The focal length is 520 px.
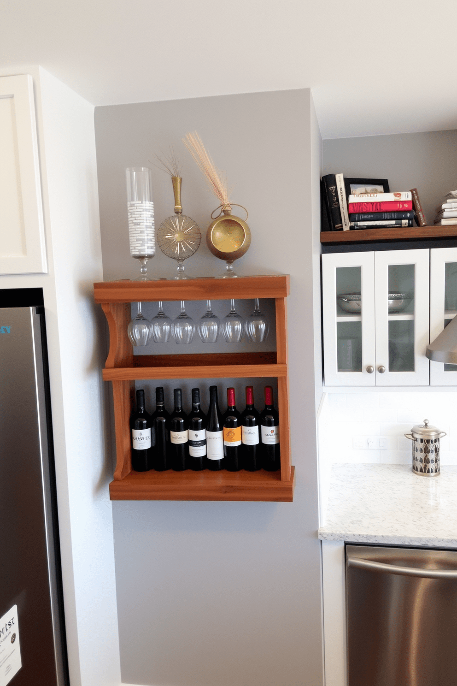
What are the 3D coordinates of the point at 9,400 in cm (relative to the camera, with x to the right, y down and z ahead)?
(-64, 17, 151)

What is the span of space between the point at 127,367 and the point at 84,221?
0.52 m

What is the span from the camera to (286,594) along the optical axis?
1898 millimetres

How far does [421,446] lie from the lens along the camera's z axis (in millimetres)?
2453

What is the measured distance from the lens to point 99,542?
6.09 ft

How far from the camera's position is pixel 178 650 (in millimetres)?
1969

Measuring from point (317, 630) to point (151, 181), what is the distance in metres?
1.73

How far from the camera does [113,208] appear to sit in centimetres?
188

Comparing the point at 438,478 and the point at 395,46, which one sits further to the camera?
the point at 438,478

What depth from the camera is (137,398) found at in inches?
73.5

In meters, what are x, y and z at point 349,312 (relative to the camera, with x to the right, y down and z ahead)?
(0.53, -0.13, 2.25)

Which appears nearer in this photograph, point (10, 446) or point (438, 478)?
point (10, 446)

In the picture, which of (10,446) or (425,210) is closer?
(10,446)

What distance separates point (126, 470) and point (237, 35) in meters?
1.41

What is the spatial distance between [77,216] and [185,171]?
410mm

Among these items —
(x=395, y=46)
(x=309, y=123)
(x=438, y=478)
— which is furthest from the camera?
(x=438, y=478)

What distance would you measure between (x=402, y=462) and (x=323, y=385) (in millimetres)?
706

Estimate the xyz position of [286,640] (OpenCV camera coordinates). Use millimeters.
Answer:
(214, 1094, 1909)

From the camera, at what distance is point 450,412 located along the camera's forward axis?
2.55m

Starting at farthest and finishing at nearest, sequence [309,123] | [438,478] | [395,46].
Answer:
[438,478], [309,123], [395,46]

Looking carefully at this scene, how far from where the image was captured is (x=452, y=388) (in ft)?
7.32

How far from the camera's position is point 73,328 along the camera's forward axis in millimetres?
1685

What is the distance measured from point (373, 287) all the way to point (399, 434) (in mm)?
841
